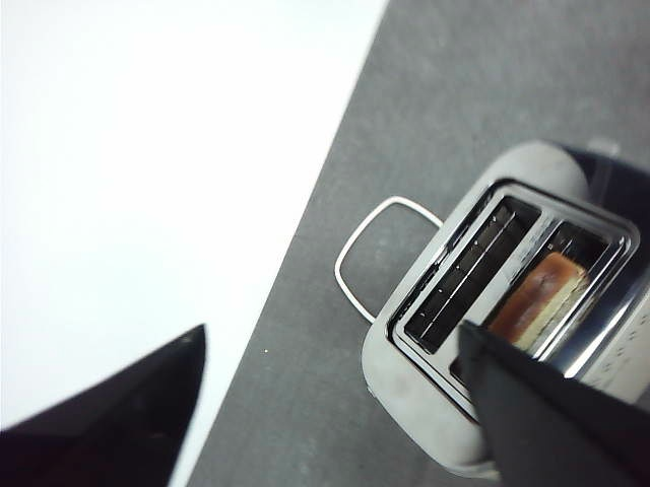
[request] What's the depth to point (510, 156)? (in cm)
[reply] I'd say 38 cm.
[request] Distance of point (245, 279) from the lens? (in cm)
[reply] I'd say 73 cm.
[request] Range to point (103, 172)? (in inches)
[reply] 22 in from the camera.
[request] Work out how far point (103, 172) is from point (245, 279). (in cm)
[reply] roughly 26 cm
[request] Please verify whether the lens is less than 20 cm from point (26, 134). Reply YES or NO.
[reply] NO
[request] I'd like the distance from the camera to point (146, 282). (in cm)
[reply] Roughly 62 cm from the viewpoint.
